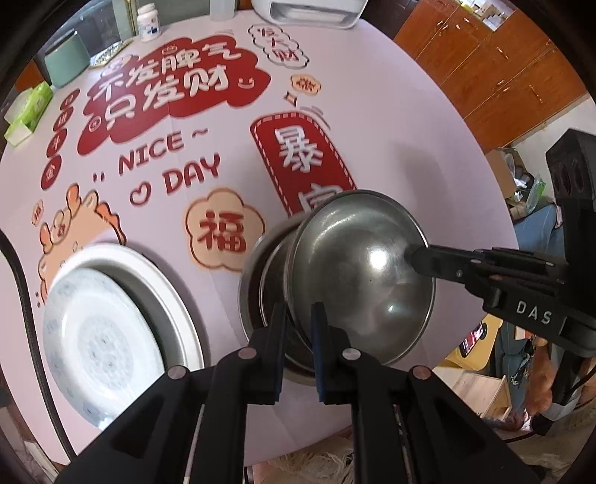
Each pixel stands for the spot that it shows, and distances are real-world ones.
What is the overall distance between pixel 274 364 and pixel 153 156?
27.3 centimetres

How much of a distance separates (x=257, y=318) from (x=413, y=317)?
11.6cm

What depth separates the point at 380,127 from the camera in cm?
30.4

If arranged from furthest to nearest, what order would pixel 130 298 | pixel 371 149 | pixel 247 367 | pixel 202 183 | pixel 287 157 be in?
pixel 371 149 > pixel 287 157 > pixel 202 183 > pixel 130 298 > pixel 247 367

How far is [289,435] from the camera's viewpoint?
0.198 meters

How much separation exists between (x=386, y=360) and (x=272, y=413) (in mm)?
149

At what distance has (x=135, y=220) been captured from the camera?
0.206 m

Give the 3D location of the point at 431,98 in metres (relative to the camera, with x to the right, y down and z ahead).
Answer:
(0.311, -0.356, 0.372)

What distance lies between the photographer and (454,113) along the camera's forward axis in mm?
387

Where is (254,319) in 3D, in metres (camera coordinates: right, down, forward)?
(-0.032, 0.050, 0.166)

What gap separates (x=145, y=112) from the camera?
230 mm

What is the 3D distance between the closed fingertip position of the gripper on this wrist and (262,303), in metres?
0.044

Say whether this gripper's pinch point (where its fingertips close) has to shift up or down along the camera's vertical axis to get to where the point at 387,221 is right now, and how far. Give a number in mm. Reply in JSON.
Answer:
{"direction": "up", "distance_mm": 57}

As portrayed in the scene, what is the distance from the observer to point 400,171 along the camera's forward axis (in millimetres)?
293

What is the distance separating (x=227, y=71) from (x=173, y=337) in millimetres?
380

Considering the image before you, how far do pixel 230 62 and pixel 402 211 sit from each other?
37.1cm

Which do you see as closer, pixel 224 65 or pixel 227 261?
pixel 227 261

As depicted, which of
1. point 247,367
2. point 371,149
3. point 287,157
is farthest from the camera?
point 371,149

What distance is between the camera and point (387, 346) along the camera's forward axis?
0.138 meters

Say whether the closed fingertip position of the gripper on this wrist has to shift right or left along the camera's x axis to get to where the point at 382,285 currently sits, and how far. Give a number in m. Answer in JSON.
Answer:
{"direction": "right", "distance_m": 0.062}

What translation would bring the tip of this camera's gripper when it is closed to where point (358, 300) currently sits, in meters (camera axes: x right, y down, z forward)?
(0.042, -0.002, 0.020)

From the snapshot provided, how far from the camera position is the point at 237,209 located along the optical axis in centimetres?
23.3

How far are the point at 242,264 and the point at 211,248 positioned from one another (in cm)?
3.6

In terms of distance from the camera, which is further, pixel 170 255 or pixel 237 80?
pixel 237 80

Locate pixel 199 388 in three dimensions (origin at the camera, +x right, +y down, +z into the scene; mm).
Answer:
(-34, 48, 65)

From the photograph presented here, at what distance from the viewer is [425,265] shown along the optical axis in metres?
0.138

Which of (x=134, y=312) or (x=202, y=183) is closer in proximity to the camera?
(x=134, y=312)
